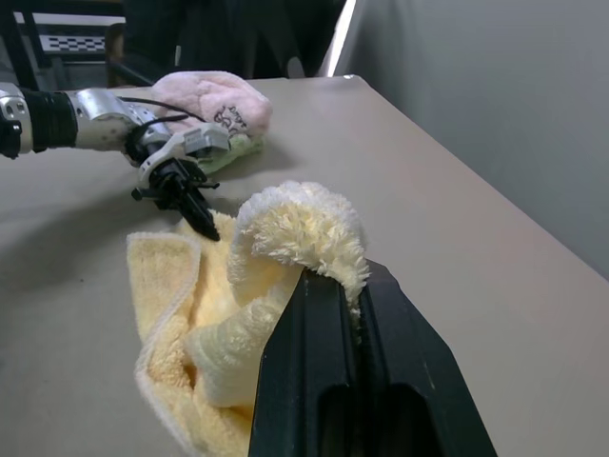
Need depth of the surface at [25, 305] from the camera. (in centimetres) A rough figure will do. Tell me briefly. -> From the lens, the surface at [25, 305] is about 35 centimetres away.
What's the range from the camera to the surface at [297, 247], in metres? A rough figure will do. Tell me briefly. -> The z-distance from the camera to the surface at [297, 247] is 0.09 metres.
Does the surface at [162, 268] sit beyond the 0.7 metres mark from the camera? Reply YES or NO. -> NO
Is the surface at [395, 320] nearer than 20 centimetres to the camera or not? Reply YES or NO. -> YES
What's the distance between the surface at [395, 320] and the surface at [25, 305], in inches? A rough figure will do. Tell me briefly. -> distance from the surface at [395, 320] to the surface at [25, 305] is roughly 16 inches
